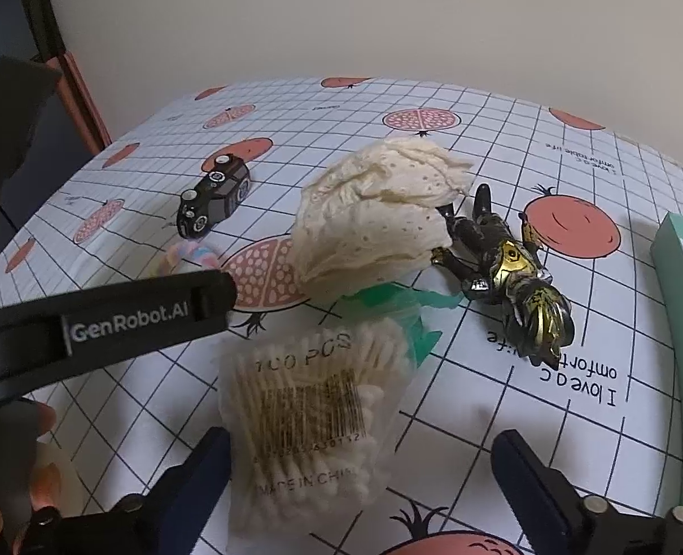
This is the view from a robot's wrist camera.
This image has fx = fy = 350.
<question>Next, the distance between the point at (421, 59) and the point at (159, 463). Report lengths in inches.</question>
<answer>Approx. 19.2 inches</answer>
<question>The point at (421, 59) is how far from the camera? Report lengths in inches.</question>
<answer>Approx. 15.1 inches</answer>
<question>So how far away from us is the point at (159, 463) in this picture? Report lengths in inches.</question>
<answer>Approx. 4.9 inches</answer>
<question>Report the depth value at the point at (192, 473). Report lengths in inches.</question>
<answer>Approx. 2.9 inches</answer>
